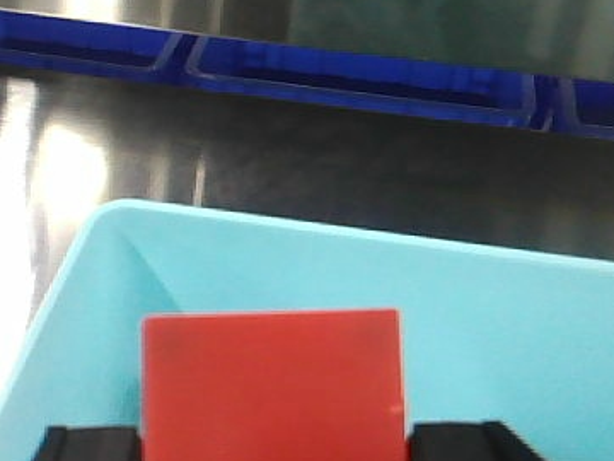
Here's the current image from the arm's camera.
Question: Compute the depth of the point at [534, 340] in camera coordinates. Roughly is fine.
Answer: 31 cm.

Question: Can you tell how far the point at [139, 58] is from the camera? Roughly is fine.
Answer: 127 cm.

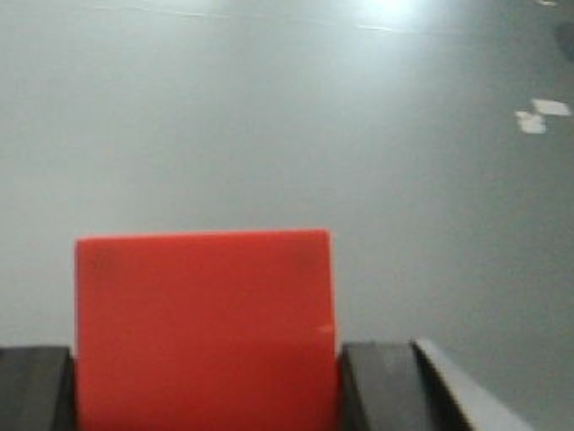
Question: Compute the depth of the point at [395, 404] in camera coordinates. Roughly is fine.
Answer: 12 cm.

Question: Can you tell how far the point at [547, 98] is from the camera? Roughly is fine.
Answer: 184 cm.

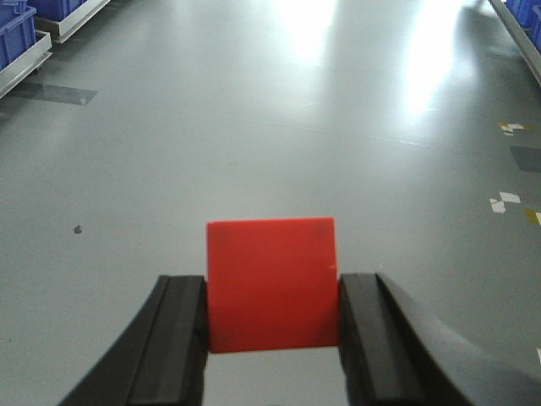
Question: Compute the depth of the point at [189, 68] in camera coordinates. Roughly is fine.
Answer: 220 cm.

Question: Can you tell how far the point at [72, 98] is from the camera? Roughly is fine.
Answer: 194 cm.

